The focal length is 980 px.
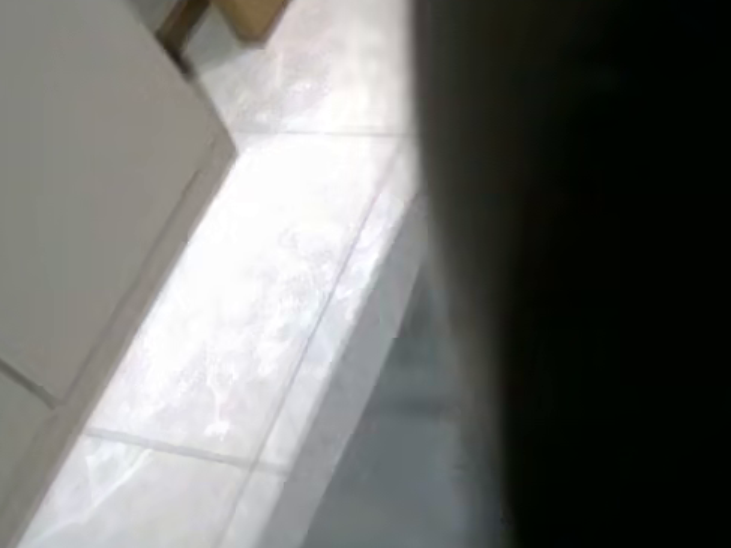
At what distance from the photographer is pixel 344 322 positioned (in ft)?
4.870

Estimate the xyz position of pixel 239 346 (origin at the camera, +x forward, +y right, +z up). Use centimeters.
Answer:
(154.4, -18.5, -11.0)

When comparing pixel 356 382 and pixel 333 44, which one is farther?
pixel 333 44

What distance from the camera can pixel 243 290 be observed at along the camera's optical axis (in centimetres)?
161.1

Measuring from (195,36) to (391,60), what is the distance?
1.602ft

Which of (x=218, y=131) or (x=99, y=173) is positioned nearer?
(x=99, y=173)

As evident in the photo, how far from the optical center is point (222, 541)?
1349mm

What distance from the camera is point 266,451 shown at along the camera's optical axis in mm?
1403

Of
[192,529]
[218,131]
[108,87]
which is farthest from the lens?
[218,131]

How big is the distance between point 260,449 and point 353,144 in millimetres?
573

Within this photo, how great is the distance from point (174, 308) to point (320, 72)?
21.26 inches

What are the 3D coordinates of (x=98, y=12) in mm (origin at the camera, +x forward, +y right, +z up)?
(1528, -389, 389)

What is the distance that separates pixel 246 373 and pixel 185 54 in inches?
32.91

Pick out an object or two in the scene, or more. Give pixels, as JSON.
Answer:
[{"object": "dark handle", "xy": [644, 313]}]

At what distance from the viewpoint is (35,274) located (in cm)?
149.3

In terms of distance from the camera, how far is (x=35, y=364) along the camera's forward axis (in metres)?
1.508

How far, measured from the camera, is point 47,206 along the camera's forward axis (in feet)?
4.901

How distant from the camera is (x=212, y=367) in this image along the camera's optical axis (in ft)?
5.049
